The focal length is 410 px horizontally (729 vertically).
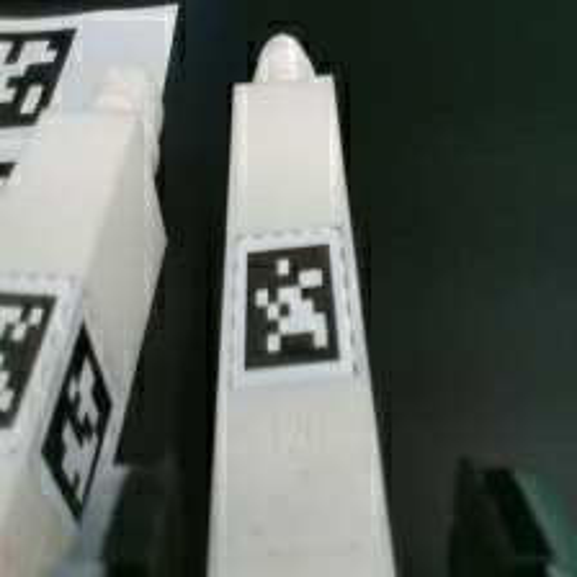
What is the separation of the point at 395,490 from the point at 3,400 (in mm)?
85

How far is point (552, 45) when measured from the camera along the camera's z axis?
0.178 metres

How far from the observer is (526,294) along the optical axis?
0.122 m

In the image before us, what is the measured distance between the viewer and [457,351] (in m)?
0.115

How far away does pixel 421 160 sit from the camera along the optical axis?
150 millimetres

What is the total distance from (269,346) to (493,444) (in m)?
0.062

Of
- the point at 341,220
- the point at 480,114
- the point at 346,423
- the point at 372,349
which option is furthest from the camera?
the point at 480,114

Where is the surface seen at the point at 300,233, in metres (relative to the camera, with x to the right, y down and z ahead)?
(0.002, -0.007, 0.094)

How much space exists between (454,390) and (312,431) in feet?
0.181

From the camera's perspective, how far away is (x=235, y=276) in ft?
0.292

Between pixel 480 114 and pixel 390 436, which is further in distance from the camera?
pixel 480 114

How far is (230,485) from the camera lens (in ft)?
0.225

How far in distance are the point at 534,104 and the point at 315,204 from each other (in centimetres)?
11.3

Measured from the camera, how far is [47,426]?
79 millimetres

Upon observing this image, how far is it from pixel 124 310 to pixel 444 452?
86 millimetres

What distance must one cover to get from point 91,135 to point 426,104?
12.2 centimetres

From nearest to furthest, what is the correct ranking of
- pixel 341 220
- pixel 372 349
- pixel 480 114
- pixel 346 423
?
pixel 346 423 < pixel 341 220 < pixel 372 349 < pixel 480 114

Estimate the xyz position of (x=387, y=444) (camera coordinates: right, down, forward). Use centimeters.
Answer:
(2.4, 2.3, 10.5)

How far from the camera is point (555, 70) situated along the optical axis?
0.170m

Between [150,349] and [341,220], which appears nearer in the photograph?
[341,220]

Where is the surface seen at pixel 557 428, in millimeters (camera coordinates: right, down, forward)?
(68, 21, 104)

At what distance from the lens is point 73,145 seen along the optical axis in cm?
11.1
